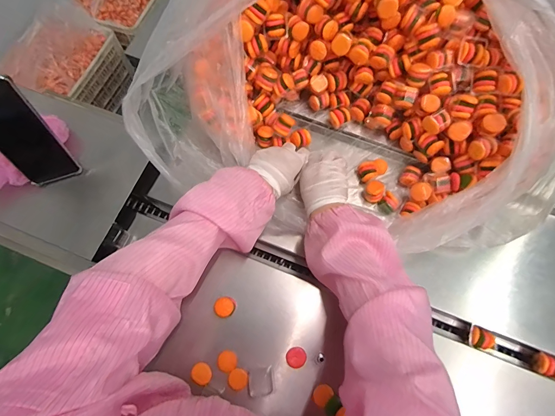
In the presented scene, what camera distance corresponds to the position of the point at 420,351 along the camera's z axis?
32.4cm

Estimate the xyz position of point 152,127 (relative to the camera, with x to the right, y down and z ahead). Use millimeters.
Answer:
(-201, -130, 508)

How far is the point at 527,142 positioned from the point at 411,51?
21.7 centimetres

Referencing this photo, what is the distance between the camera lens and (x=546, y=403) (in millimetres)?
1129

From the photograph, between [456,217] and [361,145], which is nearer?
[456,217]

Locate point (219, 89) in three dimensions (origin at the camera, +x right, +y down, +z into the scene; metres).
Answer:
(-0.087, -0.178, 0.472)

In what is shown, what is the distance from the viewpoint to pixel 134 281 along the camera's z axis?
33.3 centimetres

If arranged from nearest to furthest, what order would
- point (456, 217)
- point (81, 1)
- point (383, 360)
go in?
1. point (383, 360)
2. point (456, 217)
3. point (81, 1)

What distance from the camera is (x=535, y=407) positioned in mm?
1175

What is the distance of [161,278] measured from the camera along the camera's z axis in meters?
0.36

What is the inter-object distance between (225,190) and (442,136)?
0.35 m

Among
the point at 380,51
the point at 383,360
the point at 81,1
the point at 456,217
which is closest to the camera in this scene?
the point at 383,360

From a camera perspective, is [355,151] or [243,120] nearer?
[243,120]

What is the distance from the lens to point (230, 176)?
43.0 cm

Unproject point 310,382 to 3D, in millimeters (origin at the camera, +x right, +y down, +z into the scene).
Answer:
(48, 254, 459)

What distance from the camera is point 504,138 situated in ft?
1.55

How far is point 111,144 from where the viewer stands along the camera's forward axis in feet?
1.89

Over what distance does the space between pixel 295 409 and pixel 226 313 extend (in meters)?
0.17

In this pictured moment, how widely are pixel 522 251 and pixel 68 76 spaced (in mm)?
1600

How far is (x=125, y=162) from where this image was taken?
587 mm

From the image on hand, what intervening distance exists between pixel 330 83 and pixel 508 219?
357mm

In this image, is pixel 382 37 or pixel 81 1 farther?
pixel 81 1

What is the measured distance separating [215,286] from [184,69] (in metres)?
0.35
